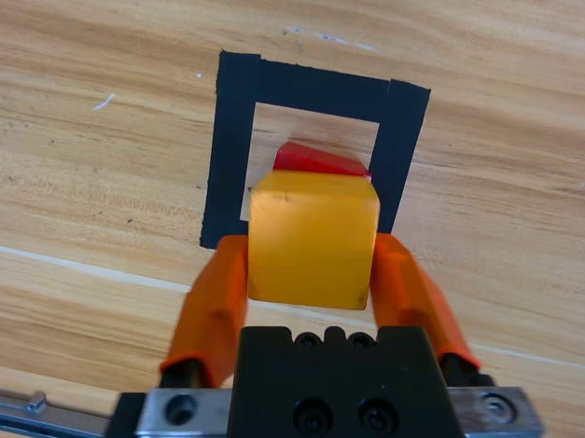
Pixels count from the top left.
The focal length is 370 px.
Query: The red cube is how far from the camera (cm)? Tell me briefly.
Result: 15.2 cm or so.
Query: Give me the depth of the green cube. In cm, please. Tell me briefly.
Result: There isn't a green cube in this view.
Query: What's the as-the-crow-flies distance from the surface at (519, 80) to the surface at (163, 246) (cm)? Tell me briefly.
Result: It comes to 20.1 cm.
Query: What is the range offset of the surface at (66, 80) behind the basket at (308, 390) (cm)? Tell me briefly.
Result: I can't tell, because I don't see any basket.
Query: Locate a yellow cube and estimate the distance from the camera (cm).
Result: (313, 239), 11.8 cm
